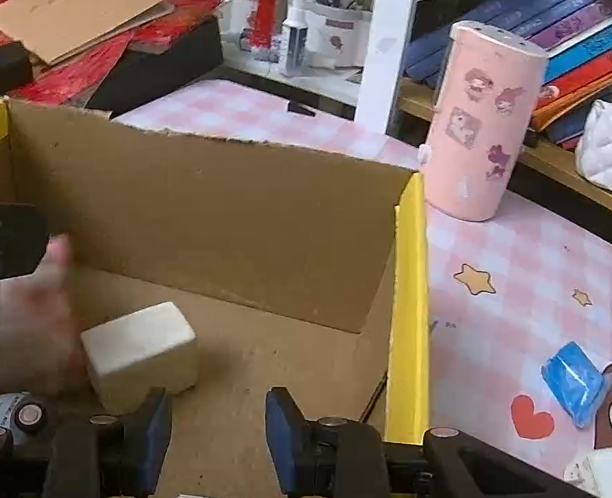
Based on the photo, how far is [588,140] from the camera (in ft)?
1.549

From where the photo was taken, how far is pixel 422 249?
19.7cm

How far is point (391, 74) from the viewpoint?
522 millimetres

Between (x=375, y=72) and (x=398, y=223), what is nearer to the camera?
(x=398, y=223)

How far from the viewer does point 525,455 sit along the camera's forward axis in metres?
0.266

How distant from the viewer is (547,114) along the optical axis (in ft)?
1.720

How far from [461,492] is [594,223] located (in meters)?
0.532

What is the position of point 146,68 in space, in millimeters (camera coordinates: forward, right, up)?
(521, -170, 203)

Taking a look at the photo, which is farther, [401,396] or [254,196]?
[254,196]

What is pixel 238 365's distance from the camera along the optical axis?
28.1cm

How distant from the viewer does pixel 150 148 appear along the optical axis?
256mm

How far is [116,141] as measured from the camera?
0.841 ft

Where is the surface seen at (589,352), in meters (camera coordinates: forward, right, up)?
(0.346, 0.222, -0.074)

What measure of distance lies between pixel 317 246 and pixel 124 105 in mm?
338

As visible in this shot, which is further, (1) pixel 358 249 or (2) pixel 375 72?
(2) pixel 375 72

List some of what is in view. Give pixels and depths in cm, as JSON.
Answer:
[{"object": "white block", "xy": [141, 357], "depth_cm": 22.4}, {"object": "pink checked counter", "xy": [507, 247], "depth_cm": 43.1}, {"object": "pink tumbler", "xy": [483, 120], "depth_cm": 39.4}]

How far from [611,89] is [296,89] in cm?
39.9

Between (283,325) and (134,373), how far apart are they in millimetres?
109
